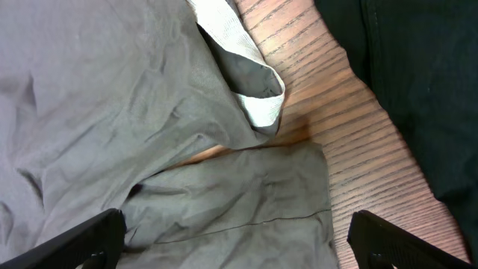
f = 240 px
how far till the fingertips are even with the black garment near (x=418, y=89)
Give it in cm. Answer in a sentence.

Projected onto the approach axis, the distance from the fingertips to the black garment near (x=418, y=89) comes to 7.5 centimeters.

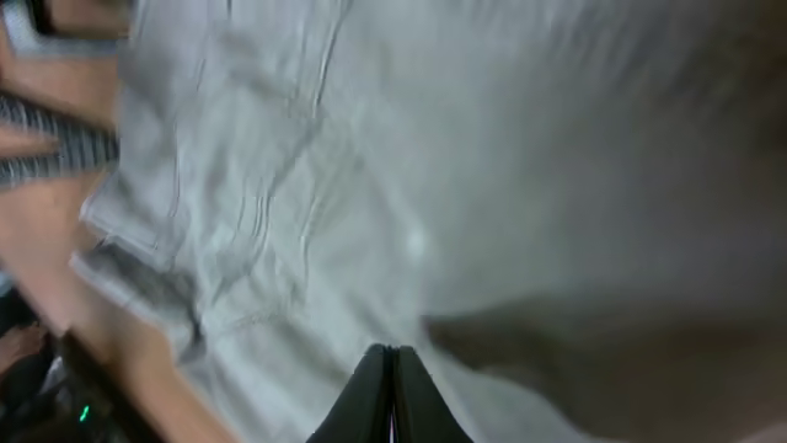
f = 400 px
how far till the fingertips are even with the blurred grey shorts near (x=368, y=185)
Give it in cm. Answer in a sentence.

Projected onto the approach axis, the distance from the fingertips to the blurred grey shorts near (x=368, y=185) comes to 5.1 centimeters.

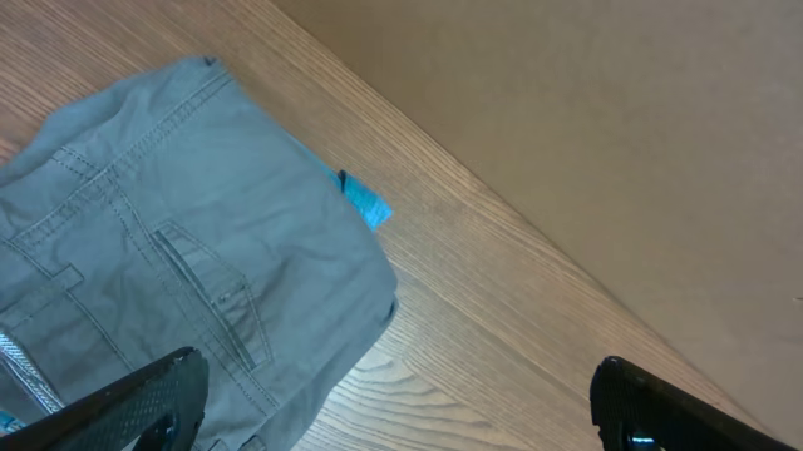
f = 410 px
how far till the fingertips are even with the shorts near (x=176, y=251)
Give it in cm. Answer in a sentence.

Projected onto the approach axis, the distance from the fingertips to the shorts near (x=176, y=251) comes to 18.1 centimeters.

